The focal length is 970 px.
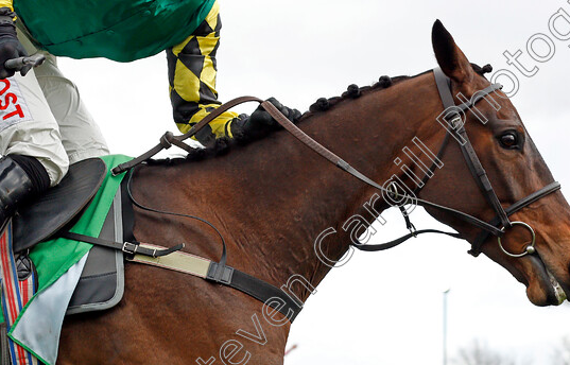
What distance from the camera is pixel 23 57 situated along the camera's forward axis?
3.84 metres

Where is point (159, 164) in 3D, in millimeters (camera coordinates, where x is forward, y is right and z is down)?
(4451, -571, -81)

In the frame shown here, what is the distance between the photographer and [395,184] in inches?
171

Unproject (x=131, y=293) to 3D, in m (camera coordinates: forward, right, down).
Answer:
(3.96, -0.62, 0.45)

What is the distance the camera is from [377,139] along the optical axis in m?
4.37

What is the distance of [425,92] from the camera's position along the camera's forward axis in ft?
14.5

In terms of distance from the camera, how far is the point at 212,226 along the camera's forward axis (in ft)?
13.7

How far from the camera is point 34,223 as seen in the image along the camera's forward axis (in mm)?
4089

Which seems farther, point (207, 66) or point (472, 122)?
point (207, 66)

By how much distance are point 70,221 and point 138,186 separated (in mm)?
375

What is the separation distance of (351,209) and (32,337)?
1.45m

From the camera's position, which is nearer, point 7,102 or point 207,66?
point 7,102

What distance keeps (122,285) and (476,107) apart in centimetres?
174

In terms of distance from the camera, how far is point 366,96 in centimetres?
449

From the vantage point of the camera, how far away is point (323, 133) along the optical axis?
4401 mm

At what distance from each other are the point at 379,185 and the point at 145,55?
148 centimetres

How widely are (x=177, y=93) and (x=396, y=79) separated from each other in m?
1.28

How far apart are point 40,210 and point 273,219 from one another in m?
0.99

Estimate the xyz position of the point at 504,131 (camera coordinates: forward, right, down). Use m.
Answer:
(4.30, 0.99, -0.23)

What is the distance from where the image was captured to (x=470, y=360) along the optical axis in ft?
180
